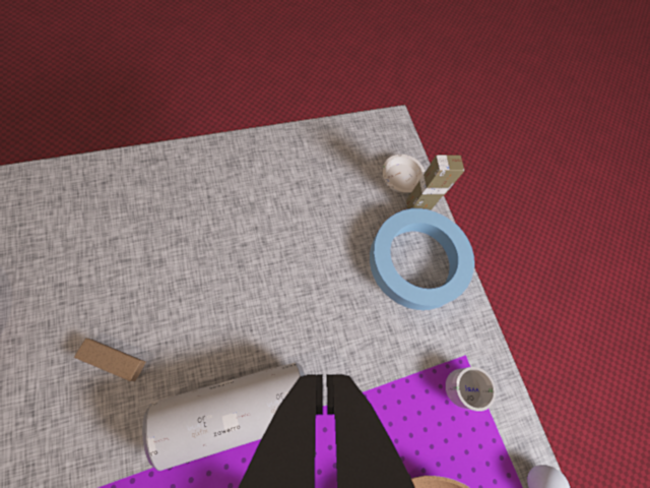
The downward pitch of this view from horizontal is 68 deg.
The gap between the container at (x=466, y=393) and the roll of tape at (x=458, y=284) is 0.065m.
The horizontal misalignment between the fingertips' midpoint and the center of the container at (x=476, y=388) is 0.169m.
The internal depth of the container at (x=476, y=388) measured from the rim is 0.025m.
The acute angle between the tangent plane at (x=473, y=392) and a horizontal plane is 1 deg.
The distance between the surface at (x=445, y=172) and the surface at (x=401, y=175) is 0.104m.
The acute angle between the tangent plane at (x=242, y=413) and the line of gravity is 86 deg.
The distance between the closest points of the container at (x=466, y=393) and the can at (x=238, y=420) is 0.137m.
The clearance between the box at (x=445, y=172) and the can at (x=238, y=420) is 0.215m.
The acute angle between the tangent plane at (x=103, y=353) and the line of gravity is 89 deg.
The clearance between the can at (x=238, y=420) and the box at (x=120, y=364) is 0.033m.
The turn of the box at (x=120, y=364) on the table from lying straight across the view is 21 deg.
